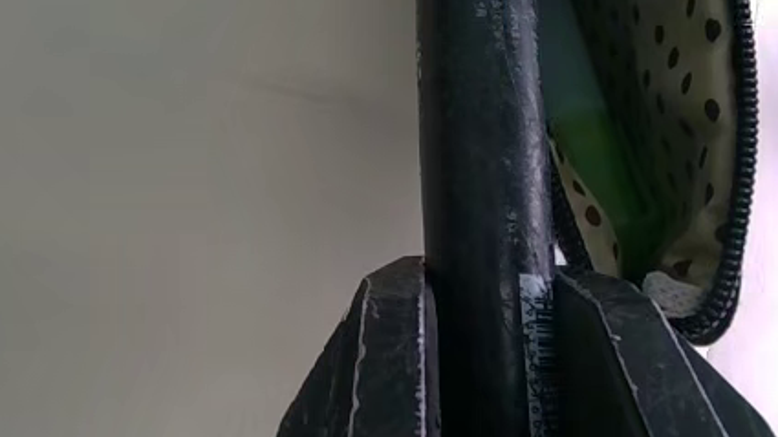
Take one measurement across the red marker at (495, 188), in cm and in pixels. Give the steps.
Actual size ≈ 1.7 cm
Opposite edges: (422, 193), (550, 185)
Size in pixels = √((550 − 422)² + (193 − 185)²) = 128 px
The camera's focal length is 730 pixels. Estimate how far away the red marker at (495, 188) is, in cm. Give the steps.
Depth = focal length × actual size ÷ size in pixels = 730 × 1.7 ÷ 128 = 9.7 cm
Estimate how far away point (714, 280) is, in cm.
12.5
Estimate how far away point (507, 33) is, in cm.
10.0
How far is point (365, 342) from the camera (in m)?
0.074
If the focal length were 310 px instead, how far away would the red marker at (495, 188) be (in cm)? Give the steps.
Depth = focal length × actual size ÷ size in pixels = 310 × 1.7 ÷ 128 = 4.1 cm
